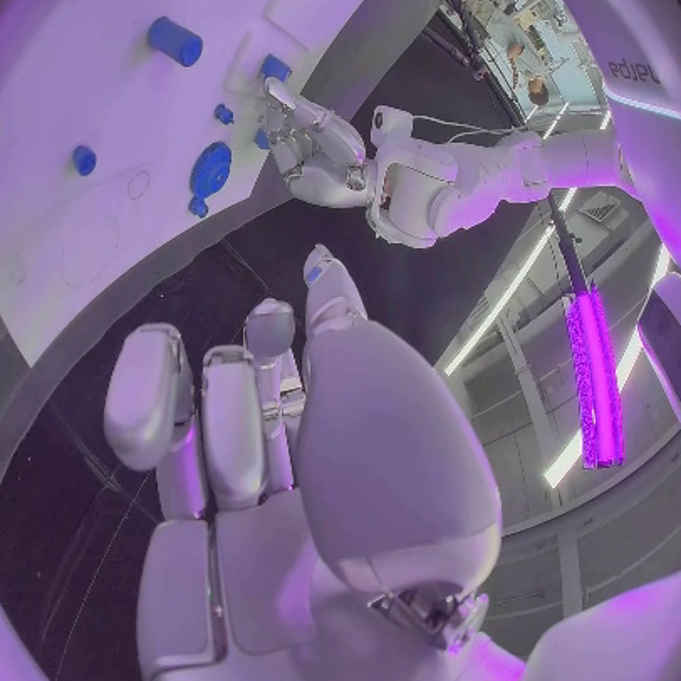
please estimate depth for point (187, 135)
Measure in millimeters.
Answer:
Maybe 149 mm.
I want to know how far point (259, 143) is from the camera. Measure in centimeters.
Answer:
Its depth is about 26.2 cm.
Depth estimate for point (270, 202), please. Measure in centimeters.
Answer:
Looks like 52.0 cm.
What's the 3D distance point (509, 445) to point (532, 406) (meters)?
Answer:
approx 0.774 m
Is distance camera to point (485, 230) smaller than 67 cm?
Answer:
no
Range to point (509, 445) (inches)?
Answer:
87.8 in.
